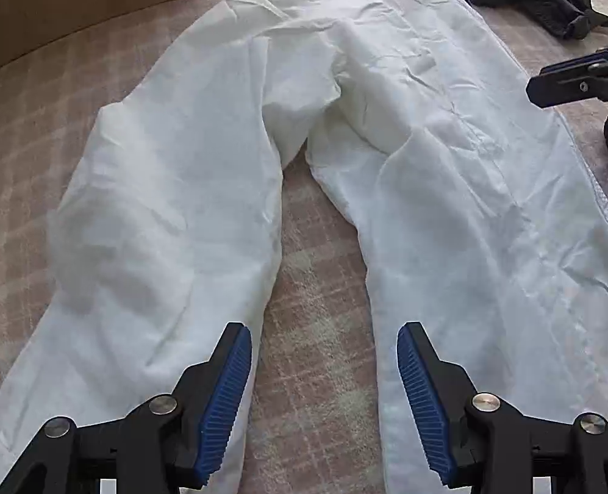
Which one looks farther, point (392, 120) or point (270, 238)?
point (392, 120)

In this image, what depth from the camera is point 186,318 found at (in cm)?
15.2

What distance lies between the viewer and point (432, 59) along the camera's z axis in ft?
0.812

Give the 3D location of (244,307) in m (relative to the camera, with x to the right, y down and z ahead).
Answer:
(-0.026, 0.026, 0.160)

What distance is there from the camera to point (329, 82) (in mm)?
218

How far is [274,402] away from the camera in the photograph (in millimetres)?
169

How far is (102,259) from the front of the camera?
156 mm

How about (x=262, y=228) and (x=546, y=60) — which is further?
(x=546, y=60)

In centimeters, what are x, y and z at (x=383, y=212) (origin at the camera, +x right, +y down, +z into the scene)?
(4.2, -1.8, 19.3)

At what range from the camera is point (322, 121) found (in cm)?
22.6

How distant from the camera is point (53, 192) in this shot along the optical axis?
0.212 meters

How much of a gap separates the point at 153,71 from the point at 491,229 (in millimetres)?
235

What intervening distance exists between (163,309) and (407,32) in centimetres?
26.4

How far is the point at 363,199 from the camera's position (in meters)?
0.204

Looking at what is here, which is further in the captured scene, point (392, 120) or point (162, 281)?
point (392, 120)

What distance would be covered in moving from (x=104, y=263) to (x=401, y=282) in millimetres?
142

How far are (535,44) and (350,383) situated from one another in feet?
1.318
